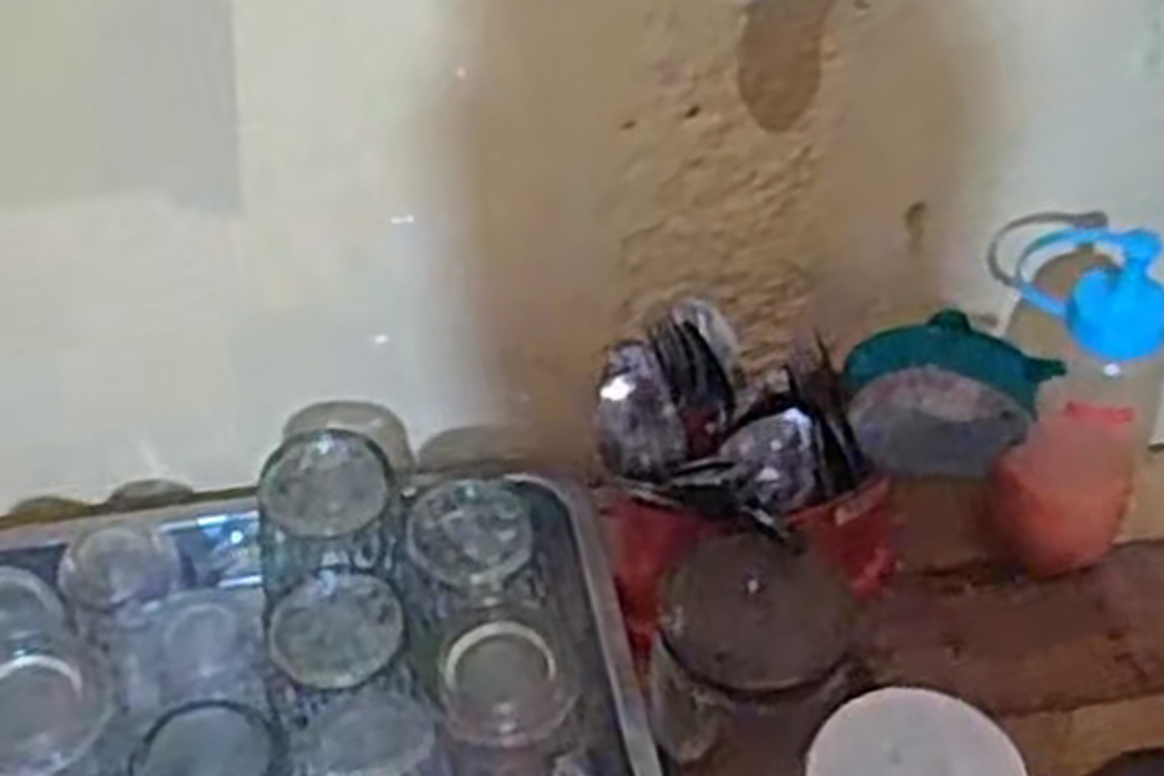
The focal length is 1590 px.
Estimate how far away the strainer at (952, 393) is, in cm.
68.0
